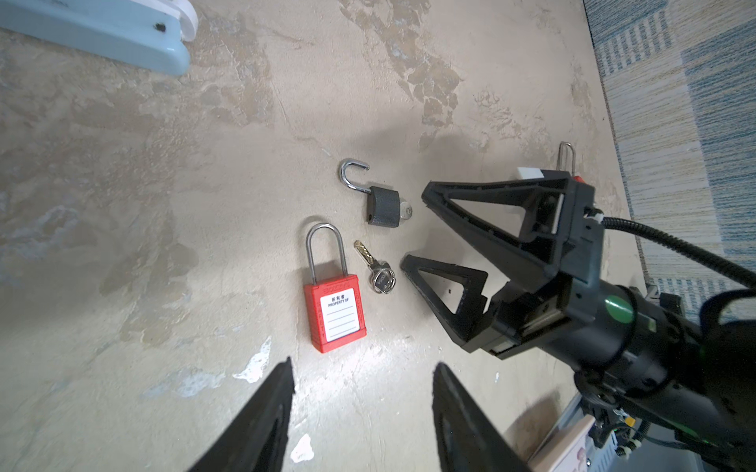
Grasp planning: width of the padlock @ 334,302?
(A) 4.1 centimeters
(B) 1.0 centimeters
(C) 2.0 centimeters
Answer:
A
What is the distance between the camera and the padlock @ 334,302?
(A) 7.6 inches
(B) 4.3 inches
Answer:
A
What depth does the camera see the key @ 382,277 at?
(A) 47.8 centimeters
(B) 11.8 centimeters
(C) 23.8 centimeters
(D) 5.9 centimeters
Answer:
C
